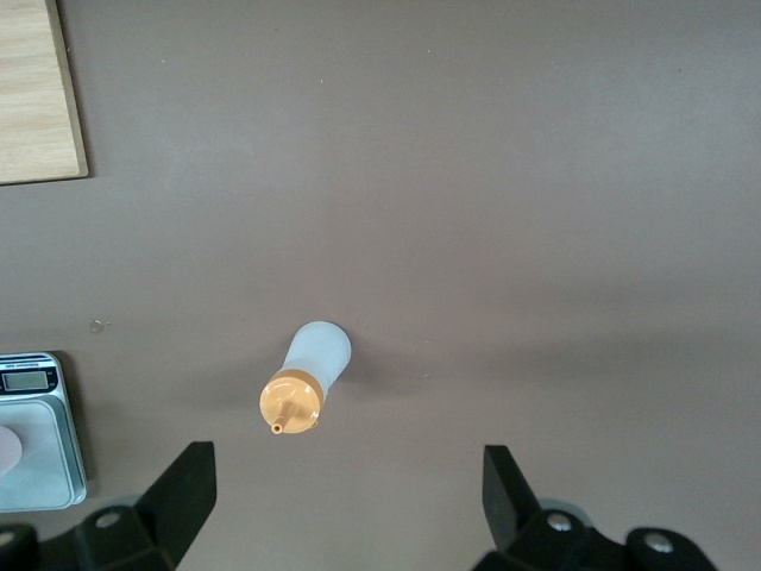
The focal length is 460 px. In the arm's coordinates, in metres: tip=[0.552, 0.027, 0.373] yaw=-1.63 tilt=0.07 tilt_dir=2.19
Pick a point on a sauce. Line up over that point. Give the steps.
Sauce: pixel (307, 378)
Where the gripper would land: (388, 287)
Offset right in the picture: about -0.067 m
Offset up in the picture: about -0.057 m
Picture right, in the arm's axes = (cos(yaw), sin(yaw)) = (cos(-1.63), sin(-1.63)) = (-0.059, -0.998)
Picture up, in the arm's axes = (-sin(yaw), cos(yaw)) = (0.998, -0.059)
Move = offset right * picture right + offset up * picture up = -0.067 * (-0.059, -0.998) + (-0.057) * (0.998, -0.059) = (-0.053, 0.070) m
Target = tip + move = (0.552, 0.027) + (-0.053, 0.070) = (0.499, 0.097) m
Distance to move = sqrt((-0.053)^2 + 0.070^2) = 0.088 m
Lined up to begin with (within 0.02 m)? 0.088 >= 0.02, so no
